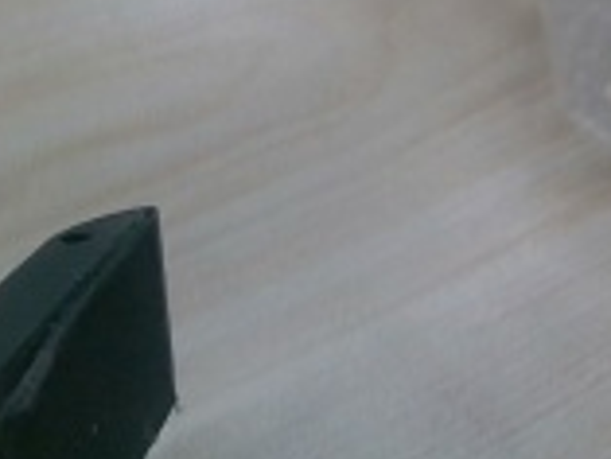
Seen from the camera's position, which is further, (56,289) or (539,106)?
(539,106)

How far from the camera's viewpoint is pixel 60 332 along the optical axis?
2.96 inches

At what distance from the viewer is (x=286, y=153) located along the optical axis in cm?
15.7

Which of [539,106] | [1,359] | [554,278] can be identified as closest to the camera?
[1,359]

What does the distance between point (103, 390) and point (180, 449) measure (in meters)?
0.049

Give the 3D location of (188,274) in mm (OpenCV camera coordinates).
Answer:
(-19, 7, 143)

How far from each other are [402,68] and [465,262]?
46 millimetres

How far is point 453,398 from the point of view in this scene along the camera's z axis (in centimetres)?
13.4

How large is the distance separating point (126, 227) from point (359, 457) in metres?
0.057

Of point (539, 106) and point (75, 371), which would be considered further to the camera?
point (539, 106)

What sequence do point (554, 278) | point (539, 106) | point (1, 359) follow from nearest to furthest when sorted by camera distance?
point (1, 359) → point (554, 278) → point (539, 106)

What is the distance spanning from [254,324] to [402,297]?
0.025 m

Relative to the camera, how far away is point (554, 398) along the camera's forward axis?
0.134 m

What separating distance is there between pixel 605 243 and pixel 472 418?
0.144 feet

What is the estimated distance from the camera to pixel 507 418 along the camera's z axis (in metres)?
0.132

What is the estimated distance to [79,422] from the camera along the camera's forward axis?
0.253 ft

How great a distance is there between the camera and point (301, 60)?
0.558ft

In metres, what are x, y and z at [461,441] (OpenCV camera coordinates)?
(0.024, 0.033, 0.130)

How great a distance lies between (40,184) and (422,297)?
0.069 meters

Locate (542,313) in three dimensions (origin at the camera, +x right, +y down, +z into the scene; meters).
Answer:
(0.041, 0.014, 0.142)

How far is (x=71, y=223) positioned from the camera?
0.483 ft

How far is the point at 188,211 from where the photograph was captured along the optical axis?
0.491 feet

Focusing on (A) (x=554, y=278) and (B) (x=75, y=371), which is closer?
(B) (x=75, y=371)
